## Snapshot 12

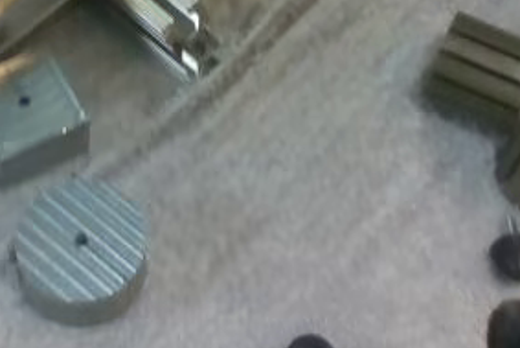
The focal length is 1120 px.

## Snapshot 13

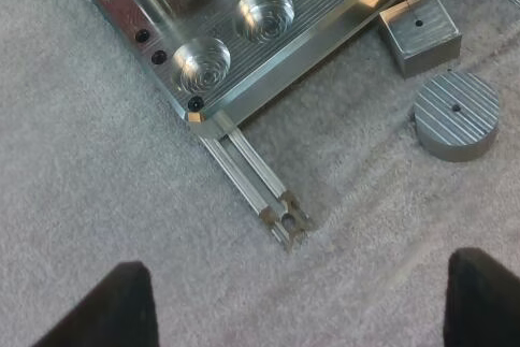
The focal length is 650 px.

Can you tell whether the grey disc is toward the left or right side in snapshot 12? left
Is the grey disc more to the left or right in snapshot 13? right
